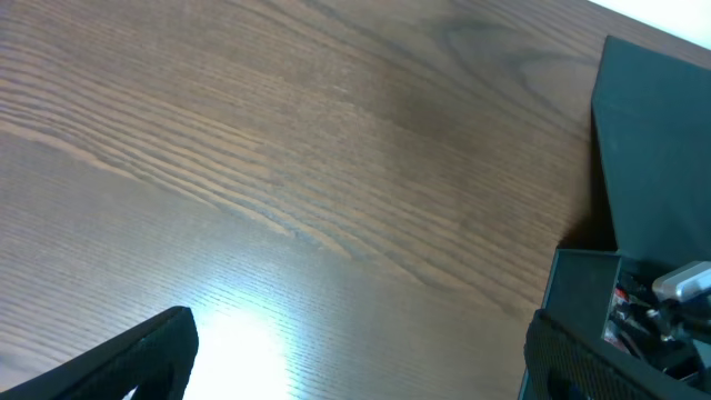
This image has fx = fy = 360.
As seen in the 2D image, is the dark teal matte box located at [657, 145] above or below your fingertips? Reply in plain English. In the 2D image, the dark teal matte box located at [657, 145] is above the fingertips.
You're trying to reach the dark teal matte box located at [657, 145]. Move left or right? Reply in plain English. The dark teal matte box located at [657, 145] lies to the gripper's right.
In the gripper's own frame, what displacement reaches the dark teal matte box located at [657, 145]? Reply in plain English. Using the gripper's own axes, the move from the fingertips to the dark teal matte box located at [657, 145] is 31.6 centimetres right, 4.1 centimetres down and 29.4 centimetres forward.
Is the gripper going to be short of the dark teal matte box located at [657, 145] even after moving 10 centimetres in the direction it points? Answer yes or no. yes
